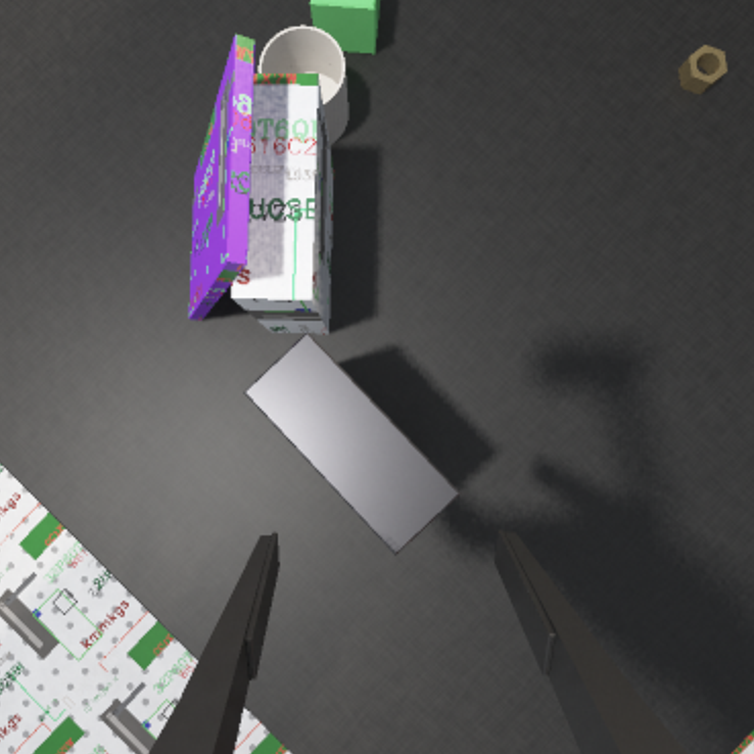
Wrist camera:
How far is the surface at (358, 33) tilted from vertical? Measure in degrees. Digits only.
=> 0
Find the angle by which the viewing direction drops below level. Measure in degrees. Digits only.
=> 85
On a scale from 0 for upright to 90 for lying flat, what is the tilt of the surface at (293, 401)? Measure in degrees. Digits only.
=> 90
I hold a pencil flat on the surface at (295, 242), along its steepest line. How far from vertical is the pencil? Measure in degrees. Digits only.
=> 90
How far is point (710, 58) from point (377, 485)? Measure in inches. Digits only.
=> 12
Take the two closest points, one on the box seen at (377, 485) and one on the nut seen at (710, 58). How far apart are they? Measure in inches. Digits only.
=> 10
